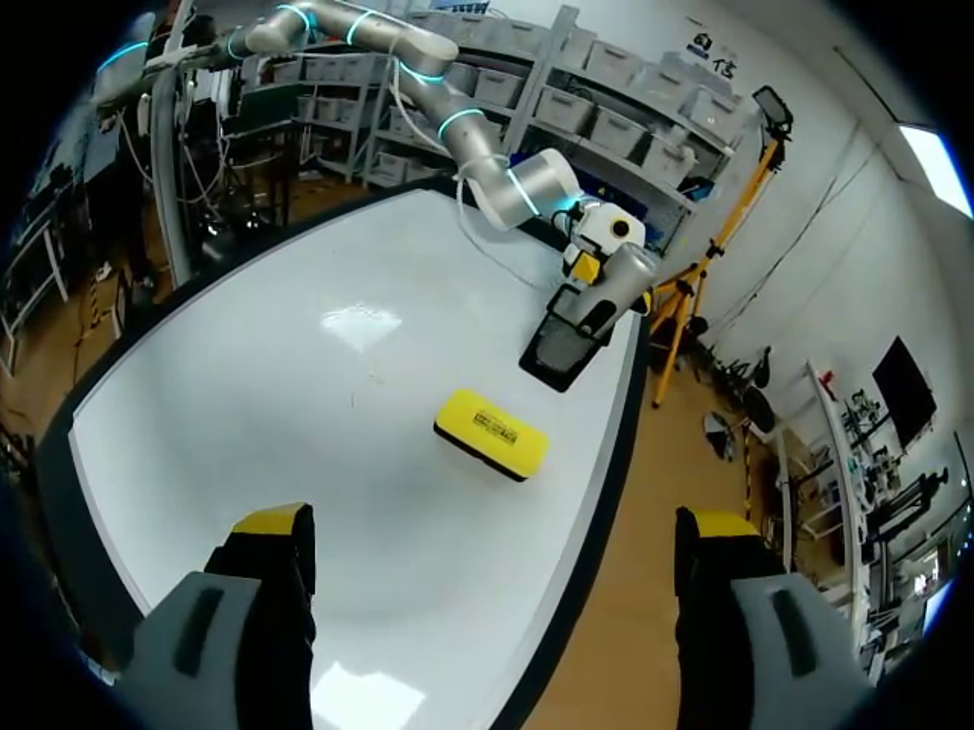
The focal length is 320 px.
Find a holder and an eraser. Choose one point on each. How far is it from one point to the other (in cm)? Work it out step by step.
Holder: at (571, 342), depth ≈ 35.6 cm
Eraser: at (490, 434), depth ≈ 30.2 cm
Offset in the image plane ≈ 12.9 cm
Depth offset = 35.6 - 30.2 = 5.4 cm
Total distance = √(offset in the image plane² + depth offset²) = √(12.9² + 5.4²) = 14.0 cm
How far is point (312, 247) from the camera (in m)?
0.43
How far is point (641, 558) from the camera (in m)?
1.07
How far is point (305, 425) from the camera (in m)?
0.27
